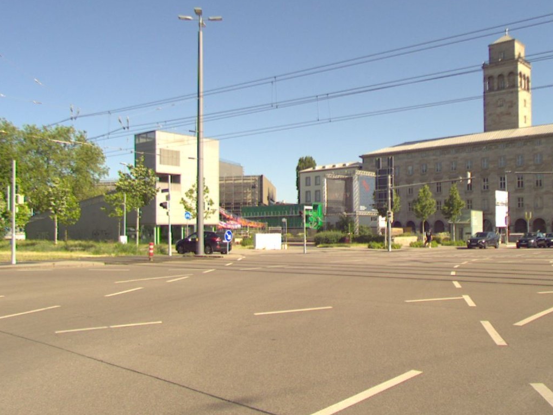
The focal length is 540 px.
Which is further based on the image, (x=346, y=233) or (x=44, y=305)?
(x=346, y=233)

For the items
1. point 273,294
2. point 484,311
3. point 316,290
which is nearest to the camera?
point 484,311

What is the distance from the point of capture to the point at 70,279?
16.4 meters

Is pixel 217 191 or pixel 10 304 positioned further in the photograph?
pixel 217 191

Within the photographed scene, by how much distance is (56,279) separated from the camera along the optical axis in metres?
16.7

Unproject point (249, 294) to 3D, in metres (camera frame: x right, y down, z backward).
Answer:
(-0.55, 1.80, -11.56)

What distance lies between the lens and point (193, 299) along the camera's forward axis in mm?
11008

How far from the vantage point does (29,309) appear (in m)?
10.4

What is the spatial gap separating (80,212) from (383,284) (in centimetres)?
7082

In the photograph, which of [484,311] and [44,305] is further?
[44,305]

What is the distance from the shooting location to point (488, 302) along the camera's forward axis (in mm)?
9750

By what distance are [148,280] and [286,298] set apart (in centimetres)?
596

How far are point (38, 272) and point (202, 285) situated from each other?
8.61 metres

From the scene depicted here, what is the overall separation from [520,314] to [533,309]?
55 centimetres

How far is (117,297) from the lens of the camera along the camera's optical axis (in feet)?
38.5

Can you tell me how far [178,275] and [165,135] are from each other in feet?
167

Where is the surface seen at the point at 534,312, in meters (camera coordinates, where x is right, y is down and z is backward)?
(4.11, 1.63, -8.37)

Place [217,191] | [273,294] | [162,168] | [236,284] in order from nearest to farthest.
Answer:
1. [273,294]
2. [236,284]
3. [162,168]
4. [217,191]

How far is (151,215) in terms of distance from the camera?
214ft

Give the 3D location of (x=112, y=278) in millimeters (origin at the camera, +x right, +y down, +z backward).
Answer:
(-4885, 2073, -16649)

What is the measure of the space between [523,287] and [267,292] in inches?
220

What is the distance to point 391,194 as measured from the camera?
45.2 meters

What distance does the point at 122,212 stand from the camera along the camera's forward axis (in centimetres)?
5989
